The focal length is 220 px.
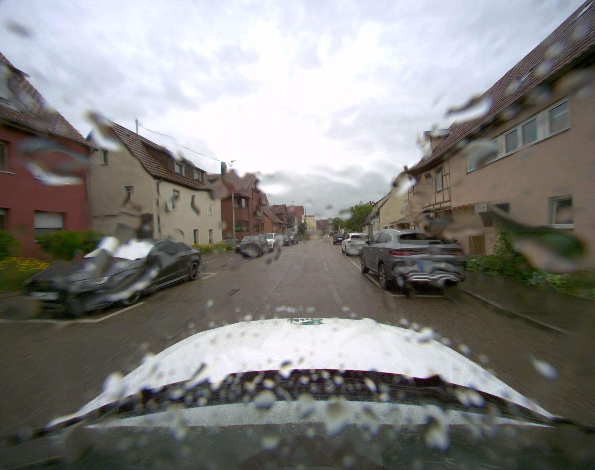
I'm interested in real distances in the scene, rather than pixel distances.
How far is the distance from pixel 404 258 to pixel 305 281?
11.4 feet

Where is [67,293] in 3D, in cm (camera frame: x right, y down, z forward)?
(-430, 108, 408)

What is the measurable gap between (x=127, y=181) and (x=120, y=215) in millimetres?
2222

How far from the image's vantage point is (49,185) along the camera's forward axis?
29.6 feet

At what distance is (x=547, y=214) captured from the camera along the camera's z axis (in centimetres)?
701

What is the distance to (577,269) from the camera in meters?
5.82

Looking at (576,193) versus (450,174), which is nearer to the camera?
(576,193)

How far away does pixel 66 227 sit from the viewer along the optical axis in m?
9.66

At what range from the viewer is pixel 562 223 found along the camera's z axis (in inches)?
259

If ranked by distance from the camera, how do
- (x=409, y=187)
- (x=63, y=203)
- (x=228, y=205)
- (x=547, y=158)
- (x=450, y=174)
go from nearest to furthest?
(x=547, y=158)
(x=63, y=203)
(x=450, y=174)
(x=409, y=187)
(x=228, y=205)

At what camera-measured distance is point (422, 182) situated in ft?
53.3

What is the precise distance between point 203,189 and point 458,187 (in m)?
19.2

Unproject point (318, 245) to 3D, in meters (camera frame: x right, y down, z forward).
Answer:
(2.31, 1.59, 29.65)

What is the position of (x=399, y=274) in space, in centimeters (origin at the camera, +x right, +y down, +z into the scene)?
(236, 98, 540)

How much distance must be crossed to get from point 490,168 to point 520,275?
16.3 feet

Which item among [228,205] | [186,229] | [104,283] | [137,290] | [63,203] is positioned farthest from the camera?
[228,205]

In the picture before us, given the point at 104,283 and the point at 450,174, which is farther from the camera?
the point at 450,174

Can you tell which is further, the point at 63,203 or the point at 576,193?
the point at 63,203

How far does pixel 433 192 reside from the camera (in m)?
14.5

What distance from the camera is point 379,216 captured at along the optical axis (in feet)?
103

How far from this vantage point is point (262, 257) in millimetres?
14674

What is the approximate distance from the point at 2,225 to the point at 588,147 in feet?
60.4

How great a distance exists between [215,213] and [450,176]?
764 inches
